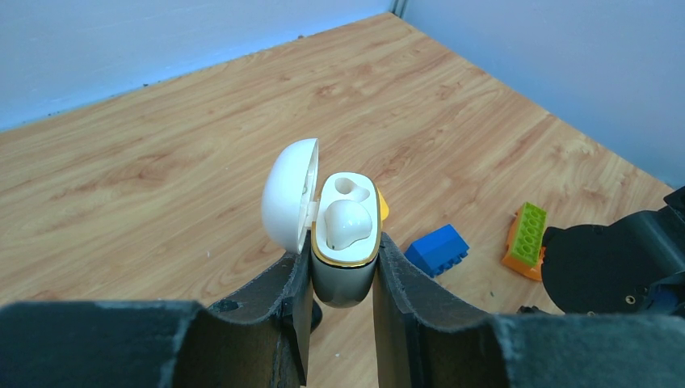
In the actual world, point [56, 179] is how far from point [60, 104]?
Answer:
Roughly 139 mm in a straight line.
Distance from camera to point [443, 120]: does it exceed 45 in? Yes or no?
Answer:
No.
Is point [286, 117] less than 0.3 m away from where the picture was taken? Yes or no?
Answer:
No.
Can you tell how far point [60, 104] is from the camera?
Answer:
About 472 mm from the camera.
